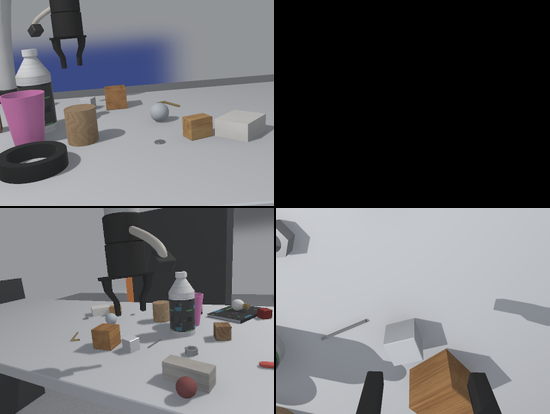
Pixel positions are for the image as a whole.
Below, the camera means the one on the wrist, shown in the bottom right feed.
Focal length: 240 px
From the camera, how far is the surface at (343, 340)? 10 inches.
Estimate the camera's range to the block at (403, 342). 9 inches.
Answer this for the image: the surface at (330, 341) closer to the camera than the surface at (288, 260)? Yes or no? No.
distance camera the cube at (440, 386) 9 inches.
